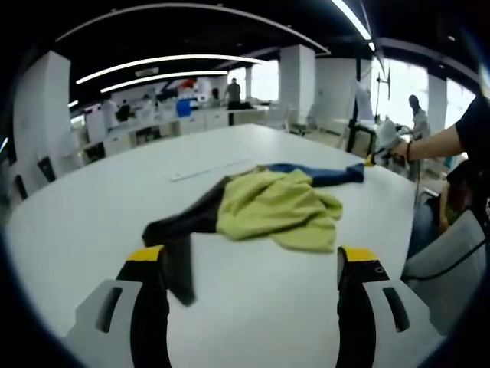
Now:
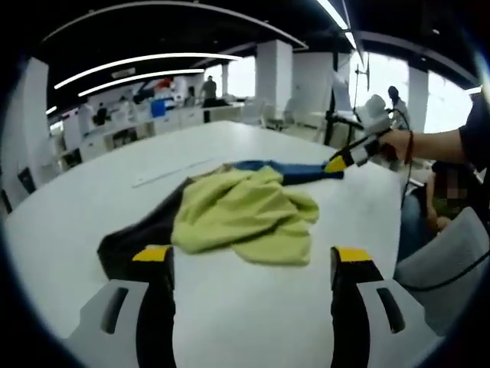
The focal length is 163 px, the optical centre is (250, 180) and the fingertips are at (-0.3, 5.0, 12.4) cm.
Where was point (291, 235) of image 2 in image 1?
[320, 227]
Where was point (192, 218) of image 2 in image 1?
[235, 210]
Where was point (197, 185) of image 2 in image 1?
[235, 182]
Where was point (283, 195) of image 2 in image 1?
[314, 195]
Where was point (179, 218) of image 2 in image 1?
[223, 210]
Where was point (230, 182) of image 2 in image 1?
[265, 182]
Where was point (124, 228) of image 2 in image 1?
[168, 217]
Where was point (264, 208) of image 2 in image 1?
[298, 204]
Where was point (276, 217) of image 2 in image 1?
[308, 212]
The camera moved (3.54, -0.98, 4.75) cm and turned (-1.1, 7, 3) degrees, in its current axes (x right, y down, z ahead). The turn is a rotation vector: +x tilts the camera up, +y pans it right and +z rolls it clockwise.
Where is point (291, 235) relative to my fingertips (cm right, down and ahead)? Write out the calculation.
Same point in image 1: (320, 227)
Lens distortion: too large to triangulate
Depth by eye ≈ 25.4 cm
Right of the camera ≈ 6.6 cm
Down from the camera ≈ 9.0 cm
From the fingertips = (right, down, depth) − fingertips = (6.6, 9.0, 25.4) − (-0.3, 5.0, 12.4) = (6.9, 4.0, 13.0) cm
Would the fingertips close on that exact spot? no
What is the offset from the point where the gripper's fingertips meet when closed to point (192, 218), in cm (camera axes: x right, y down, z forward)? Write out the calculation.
Same point in image 1: (235, 210)
Lens distortion: too large to triangulate
Depth by eye ≈ 28.0 cm
Right of the camera ≈ -10.7 cm
Down from the camera ≈ 6.9 cm
From the fingertips = (right, down, depth) − fingertips = (-10.7, 6.9, 28.0) − (-0.3, 5.0, 12.4) = (-10.4, 1.9, 15.6) cm
Would the fingertips close on that exact spot? no
